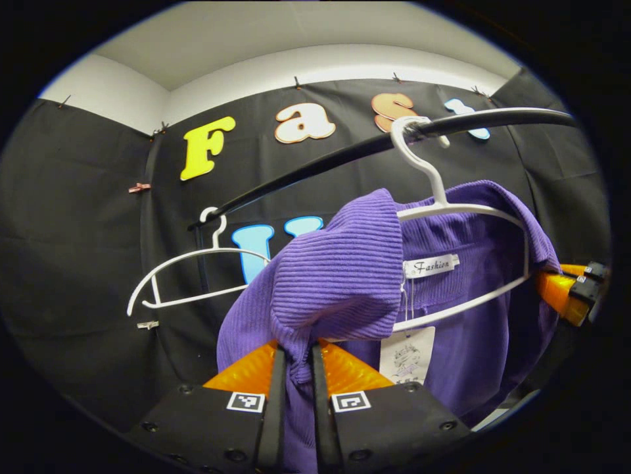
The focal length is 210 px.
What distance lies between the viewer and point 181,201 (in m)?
0.771

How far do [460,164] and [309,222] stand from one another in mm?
657

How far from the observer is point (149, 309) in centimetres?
73.0

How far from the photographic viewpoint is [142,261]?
75.8 centimetres

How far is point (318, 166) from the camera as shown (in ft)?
0.696

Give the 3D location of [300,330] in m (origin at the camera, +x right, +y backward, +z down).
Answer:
(-0.008, -0.116, 0.064)

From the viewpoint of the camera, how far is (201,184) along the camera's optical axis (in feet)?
2.504

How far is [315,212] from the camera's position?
0.700 meters

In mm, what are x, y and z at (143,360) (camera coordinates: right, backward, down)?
(-806, -574, 679)

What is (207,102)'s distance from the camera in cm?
84.7

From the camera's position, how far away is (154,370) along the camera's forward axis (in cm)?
59.9

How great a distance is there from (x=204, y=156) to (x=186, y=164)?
0.110 metres

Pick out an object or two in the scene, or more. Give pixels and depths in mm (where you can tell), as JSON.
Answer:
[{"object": "black rail", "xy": [336, 161], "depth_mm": 200}, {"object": "purple ribbed garment", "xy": [343, 283], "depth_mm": 106}, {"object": "white hanger", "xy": [468, 210]}, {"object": "white tag", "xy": [407, 355]}]

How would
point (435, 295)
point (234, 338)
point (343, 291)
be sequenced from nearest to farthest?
point (343, 291), point (234, 338), point (435, 295)

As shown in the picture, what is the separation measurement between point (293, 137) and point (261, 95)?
0.381m

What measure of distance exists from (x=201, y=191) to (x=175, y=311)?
0.634 meters

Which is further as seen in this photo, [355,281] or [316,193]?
[316,193]

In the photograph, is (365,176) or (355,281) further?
(365,176)
